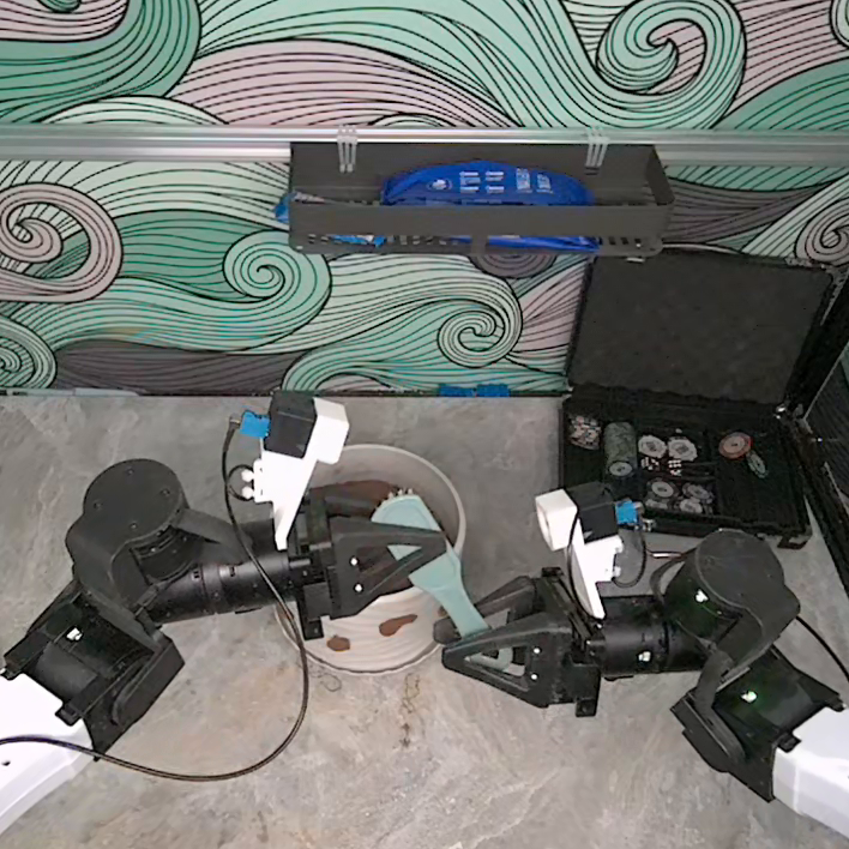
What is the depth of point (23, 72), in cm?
93.4
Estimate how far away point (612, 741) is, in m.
0.912
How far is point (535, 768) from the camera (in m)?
0.896
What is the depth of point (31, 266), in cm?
111.5
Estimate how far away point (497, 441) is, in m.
1.193
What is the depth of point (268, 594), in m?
0.554
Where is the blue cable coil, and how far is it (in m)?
(457, 182), 0.943 m
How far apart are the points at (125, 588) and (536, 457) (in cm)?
77.0
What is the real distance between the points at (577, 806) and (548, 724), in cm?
8.8
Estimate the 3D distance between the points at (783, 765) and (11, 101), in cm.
96.6
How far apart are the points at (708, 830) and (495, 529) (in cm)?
40.1
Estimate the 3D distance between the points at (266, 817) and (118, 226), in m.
0.707
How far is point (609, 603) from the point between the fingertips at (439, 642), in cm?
12.0
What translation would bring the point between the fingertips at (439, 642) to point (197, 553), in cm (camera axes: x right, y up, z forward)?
-15.6, 7.1, -8.3
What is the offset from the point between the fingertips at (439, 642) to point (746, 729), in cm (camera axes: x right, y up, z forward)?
19.1, -4.4, -5.8
